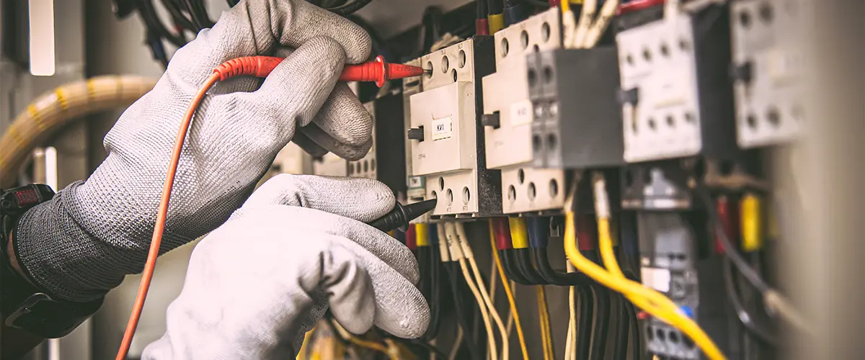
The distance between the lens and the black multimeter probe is 44.9 cm.
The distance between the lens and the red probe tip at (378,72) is 46.4 cm.
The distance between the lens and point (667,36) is 33.2 cm.
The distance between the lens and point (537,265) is 45.1 cm.
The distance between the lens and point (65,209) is 47.5 cm.
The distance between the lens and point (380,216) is 44.3 cm.
